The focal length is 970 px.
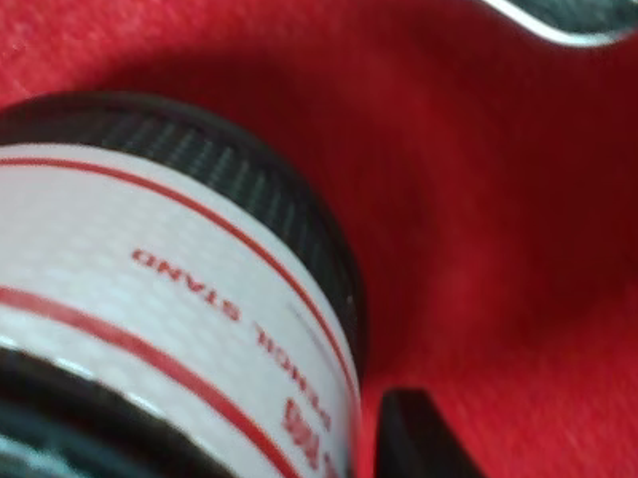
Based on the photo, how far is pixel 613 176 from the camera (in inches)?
6.79

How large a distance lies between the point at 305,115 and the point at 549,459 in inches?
3.41

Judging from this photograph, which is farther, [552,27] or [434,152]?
[434,152]

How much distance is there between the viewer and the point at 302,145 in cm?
17.4

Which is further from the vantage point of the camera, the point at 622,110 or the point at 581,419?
the point at 581,419

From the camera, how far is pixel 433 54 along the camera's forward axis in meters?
0.17

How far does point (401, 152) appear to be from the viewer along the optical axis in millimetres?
173

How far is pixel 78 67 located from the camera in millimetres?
171

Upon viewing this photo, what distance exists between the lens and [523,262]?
0.18 metres

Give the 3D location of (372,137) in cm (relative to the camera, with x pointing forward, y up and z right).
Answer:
(17.3, 1.8, 1.0)

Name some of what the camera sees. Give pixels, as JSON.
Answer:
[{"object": "pen cup", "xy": [117, 268]}]

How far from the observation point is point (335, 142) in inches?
6.83

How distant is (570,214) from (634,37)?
3.3 centimetres

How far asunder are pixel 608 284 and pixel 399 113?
0.05 metres

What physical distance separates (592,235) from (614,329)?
2.0 cm

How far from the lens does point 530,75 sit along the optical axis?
0.544 feet

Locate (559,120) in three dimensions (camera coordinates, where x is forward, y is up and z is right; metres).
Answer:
(0.169, 0.021, 0.042)

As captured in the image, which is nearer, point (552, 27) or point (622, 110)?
point (552, 27)
